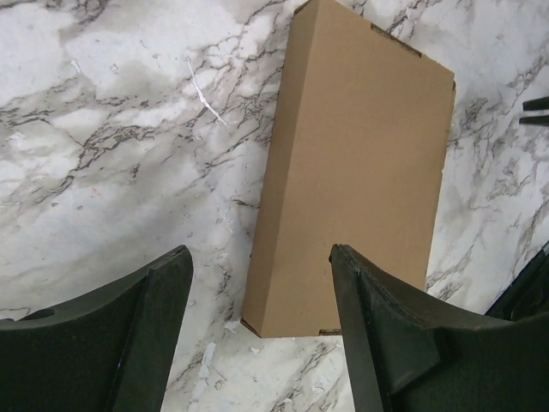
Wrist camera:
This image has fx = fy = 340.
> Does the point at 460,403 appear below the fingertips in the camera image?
yes
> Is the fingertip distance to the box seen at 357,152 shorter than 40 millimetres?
no
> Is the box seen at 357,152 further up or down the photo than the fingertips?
up
